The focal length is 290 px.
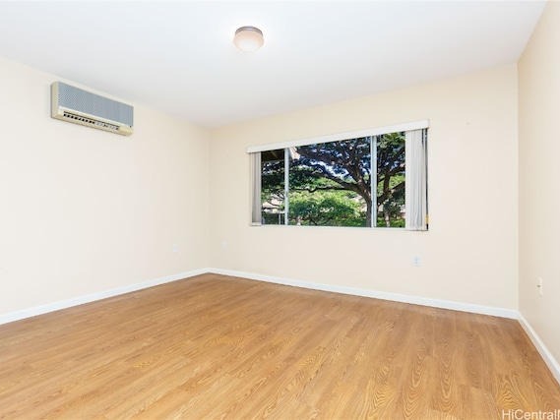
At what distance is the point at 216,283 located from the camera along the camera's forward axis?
420 centimetres

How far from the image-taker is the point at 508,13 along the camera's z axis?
7.18 feet

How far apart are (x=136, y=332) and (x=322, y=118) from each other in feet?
10.9

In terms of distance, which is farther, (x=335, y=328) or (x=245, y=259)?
(x=245, y=259)

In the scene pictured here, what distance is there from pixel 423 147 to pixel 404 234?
1.02 metres

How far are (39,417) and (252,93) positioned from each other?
134 inches

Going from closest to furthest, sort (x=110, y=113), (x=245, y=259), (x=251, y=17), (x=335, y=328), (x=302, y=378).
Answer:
(x=302, y=378), (x=251, y=17), (x=335, y=328), (x=110, y=113), (x=245, y=259)

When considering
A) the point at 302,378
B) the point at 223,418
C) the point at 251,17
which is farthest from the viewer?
the point at 251,17

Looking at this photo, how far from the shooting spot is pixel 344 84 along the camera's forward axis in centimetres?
333

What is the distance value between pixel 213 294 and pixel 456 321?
8.71ft

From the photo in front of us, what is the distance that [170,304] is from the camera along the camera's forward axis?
10.6 ft

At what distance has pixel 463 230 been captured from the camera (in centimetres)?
312

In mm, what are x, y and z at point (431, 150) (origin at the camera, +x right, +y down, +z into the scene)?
(1679, -669, 3291)

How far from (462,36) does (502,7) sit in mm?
345

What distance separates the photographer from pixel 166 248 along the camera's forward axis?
4.27 meters

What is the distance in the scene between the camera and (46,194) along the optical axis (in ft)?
9.55

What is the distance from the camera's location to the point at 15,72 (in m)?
2.68

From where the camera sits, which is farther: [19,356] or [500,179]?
[500,179]

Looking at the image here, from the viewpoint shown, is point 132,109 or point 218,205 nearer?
point 132,109

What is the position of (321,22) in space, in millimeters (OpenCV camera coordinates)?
(315, -1454, 2249)

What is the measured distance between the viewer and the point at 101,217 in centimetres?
344

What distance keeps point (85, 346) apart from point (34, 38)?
2.58 meters

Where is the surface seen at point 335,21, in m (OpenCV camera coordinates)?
(0.42, -1.45, 2.24)
